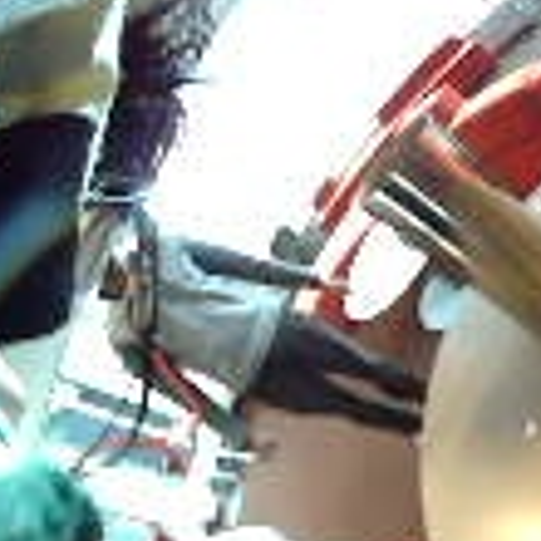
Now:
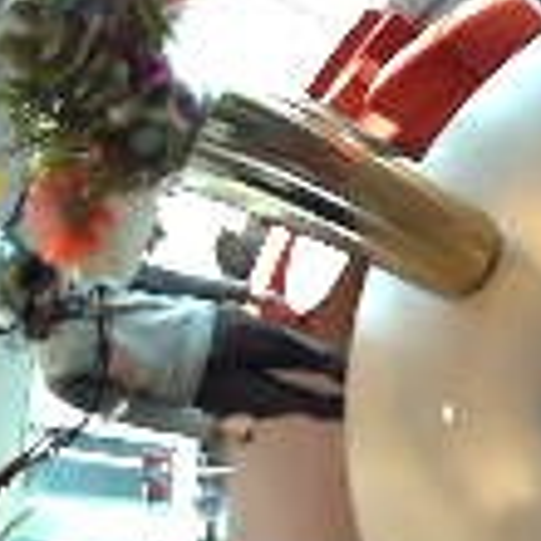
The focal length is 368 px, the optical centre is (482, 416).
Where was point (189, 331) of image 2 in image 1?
[256, 324]
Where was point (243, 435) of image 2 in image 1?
[293, 424]
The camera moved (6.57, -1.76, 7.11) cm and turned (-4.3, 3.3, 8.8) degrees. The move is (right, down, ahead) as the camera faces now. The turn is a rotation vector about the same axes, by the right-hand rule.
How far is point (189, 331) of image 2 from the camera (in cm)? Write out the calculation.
Same point in image 1: (256, 324)
Lens distortion: too large to triangulate
Depth by eye ≈ 89.2 cm
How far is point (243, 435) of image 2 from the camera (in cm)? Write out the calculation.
Same point in image 1: (293, 424)
Lens distortion: too large to triangulate
Depth by eye ≈ 104.5 cm
